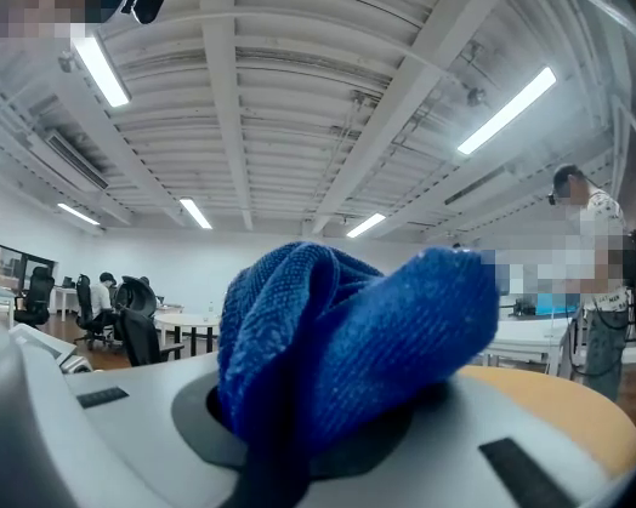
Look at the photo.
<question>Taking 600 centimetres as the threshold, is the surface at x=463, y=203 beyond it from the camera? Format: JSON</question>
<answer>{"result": false}</answer>
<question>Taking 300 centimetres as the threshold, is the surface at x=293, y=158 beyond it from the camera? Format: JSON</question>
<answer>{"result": false}</answer>
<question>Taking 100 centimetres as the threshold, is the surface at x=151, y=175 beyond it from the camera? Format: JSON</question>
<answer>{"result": true}</answer>
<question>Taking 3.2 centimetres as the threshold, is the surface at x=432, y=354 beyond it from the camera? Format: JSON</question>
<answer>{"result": true}</answer>
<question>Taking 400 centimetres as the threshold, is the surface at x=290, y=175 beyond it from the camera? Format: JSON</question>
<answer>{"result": false}</answer>
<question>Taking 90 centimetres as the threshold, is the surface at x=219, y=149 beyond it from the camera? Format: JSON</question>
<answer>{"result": true}</answer>
